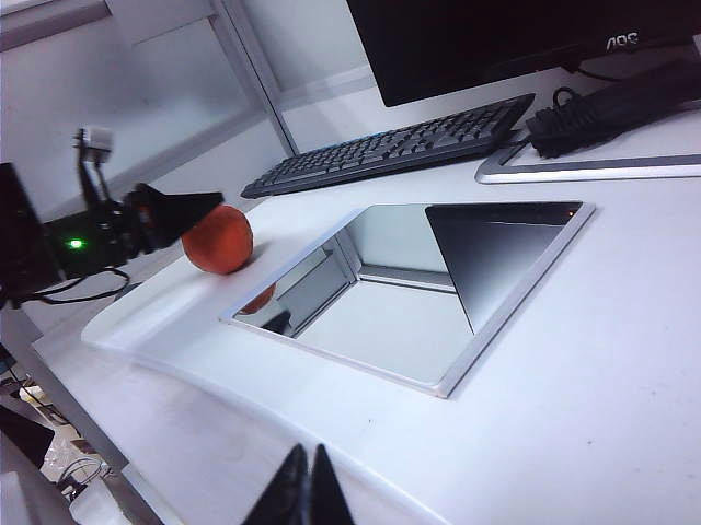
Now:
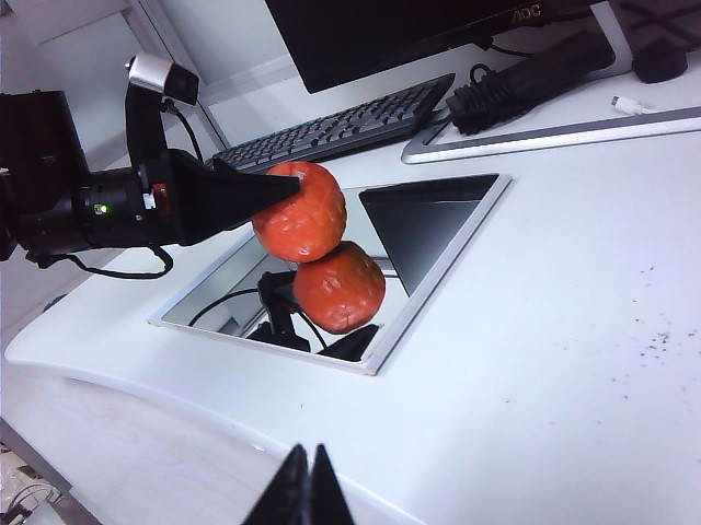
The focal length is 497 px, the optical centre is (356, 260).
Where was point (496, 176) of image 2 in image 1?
[580, 204]
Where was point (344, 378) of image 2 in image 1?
[414, 397]
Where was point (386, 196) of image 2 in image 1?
[455, 214]
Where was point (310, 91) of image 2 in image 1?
[387, 104]
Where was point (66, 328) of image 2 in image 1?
[139, 317]
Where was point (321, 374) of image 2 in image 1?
[391, 390]
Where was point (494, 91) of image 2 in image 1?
[579, 115]
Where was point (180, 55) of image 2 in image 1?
[260, 62]
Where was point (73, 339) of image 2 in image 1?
[146, 328]
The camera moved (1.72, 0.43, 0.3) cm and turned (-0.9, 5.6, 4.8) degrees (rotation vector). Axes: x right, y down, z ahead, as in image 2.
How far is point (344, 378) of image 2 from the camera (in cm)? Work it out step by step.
In image 1: (414, 397)
Lens distortion: small
With the camera's turn undone = (414, 397) rotated by (0.9, -5.6, -4.8) degrees = (376, 384)
Parallax in x = 376 - 344 = 32 px
Pixels from centre = 376 - 356 = 20 px
Depth = (focal length * move right - pixels from centre * move ahead) / parallax = (497 * 1.72 - 20 * 0.3) / 32 = (854.84 - 6) / 32 = 848.84 / 32 = 26.5 cm
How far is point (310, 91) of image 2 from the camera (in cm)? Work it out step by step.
In image 1: (387, 104)
Lens distortion: small
With the camera's turn undone = (387, 104) rotated by (0.9, -5.6, -4.8) degrees = (325, 95)
Parallax in x = 325 - 310 = 15 px
Pixels from centre = 325 - 356 = -31 px
Depth = (focal length * move right - pixels from centre * move ahead) / parallax = (497 * 1.72 - (-31) * 0.3) / 15 = (854.84 - (-9.3)) / 15 = 864.14 / 15 = 57.6 cm
